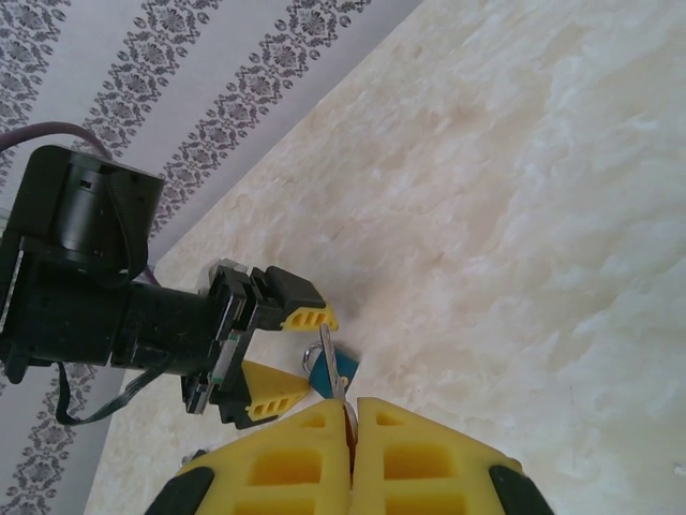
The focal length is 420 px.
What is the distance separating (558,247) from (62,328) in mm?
287

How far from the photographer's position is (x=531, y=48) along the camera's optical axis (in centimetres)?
32.2

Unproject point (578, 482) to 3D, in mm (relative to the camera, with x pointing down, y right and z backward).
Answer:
(101, 108, -192)

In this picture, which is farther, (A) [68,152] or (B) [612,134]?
(B) [612,134]

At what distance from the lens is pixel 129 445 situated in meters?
0.640

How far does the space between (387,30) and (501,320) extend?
0.423m

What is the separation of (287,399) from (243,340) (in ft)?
0.270

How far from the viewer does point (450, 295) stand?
29.0cm

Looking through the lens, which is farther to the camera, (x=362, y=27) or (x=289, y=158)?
(x=289, y=158)

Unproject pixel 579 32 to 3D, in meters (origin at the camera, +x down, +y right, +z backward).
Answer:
(-0.161, 0.166, -0.294)

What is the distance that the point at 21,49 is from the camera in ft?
1.849

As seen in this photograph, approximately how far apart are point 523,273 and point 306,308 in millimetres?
143

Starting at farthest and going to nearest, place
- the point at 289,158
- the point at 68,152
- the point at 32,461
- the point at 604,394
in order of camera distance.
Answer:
the point at 32,461 > the point at 289,158 > the point at 68,152 > the point at 604,394

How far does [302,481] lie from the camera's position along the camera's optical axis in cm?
7.3

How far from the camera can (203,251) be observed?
0.729m

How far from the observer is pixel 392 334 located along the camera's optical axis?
1.040ft

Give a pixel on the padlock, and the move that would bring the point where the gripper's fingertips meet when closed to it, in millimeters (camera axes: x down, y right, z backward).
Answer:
[318, 378], offset (57, -20, -243)

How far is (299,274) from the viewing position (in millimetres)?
454
